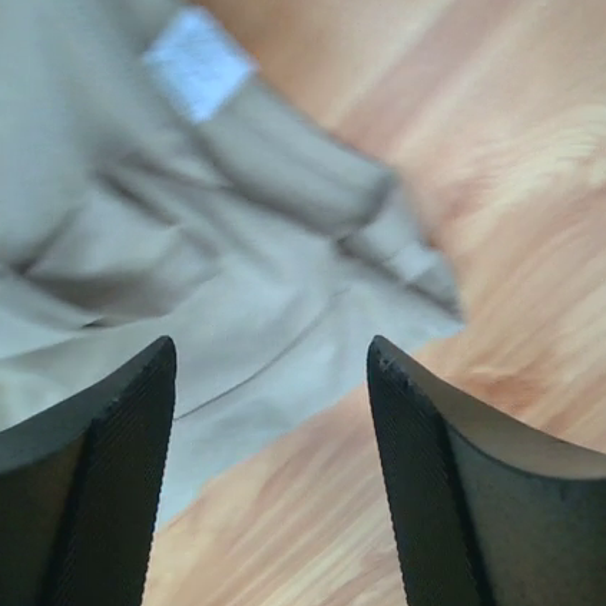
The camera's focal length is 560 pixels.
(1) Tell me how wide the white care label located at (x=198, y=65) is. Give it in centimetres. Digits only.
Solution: 3.3
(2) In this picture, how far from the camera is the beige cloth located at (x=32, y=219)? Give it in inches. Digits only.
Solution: 9.5
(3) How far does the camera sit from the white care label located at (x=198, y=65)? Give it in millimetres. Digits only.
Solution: 208
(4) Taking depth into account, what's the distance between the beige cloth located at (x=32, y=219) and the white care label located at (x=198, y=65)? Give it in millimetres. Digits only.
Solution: 101
